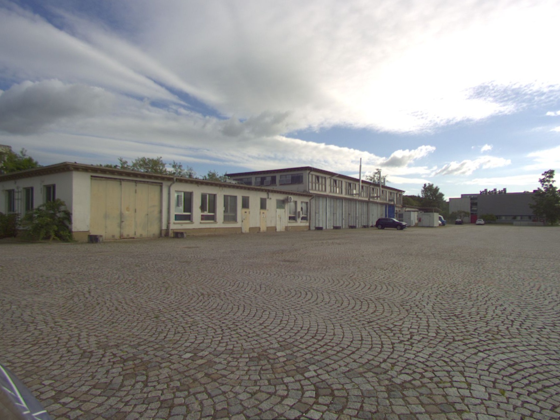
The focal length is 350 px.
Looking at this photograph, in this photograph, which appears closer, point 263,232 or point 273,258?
point 273,258

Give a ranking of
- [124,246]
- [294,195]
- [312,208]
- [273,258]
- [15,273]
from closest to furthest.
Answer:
[15,273] → [273,258] → [124,246] → [294,195] → [312,208]

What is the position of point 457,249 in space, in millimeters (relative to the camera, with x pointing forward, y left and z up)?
(16840, -8681, -1841)

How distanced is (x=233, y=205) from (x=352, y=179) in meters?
26.1

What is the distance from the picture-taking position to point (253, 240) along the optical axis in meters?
22.9

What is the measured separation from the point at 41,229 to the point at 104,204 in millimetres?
3371

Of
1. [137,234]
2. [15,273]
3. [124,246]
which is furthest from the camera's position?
[137,234]

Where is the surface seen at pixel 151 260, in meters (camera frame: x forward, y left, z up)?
(11.65, 4.24, -1.61)

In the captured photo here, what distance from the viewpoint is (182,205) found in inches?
1017

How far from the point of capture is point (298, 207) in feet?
128

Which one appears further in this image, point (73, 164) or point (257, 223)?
point (257, 223)

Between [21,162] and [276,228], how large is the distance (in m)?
51.4

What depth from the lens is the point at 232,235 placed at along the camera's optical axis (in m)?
28.7

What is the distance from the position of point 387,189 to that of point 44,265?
6255cm

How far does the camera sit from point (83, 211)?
785 inches

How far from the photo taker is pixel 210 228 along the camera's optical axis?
27.9m

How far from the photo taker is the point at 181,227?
2555 centimetres

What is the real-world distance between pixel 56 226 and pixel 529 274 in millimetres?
21633

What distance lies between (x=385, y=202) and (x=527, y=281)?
59570mm

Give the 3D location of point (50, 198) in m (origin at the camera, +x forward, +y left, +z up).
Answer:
(21.20, 13.67, 0.63)

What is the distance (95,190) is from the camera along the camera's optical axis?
2068 centimetres

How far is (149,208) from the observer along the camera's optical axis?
2365cm

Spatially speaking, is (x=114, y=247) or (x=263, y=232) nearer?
(x=114, y=247)
